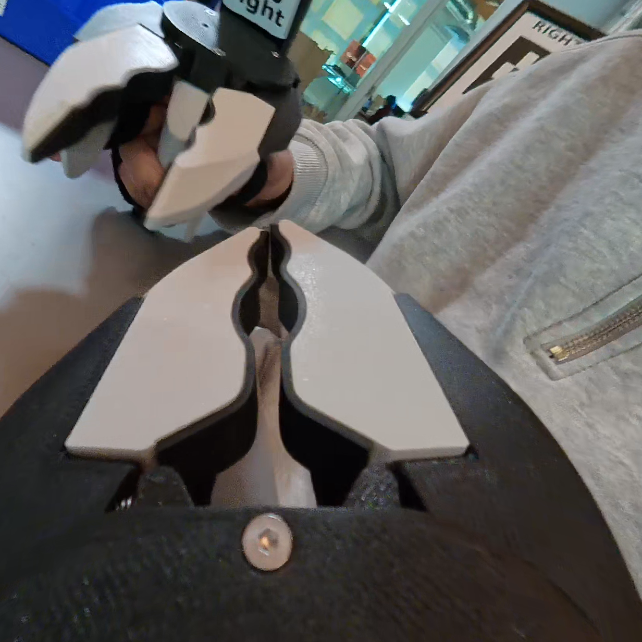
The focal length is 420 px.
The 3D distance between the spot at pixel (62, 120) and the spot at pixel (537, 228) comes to 0.278m.
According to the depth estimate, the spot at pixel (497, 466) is 0.069m from the camera.
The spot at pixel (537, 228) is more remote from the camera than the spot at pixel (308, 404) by 0.211m.
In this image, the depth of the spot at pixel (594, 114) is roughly 0.282m.
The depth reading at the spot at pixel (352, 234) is 0.442m.
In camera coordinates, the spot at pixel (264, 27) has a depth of 0.202m.
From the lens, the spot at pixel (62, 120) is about 0.116m away.
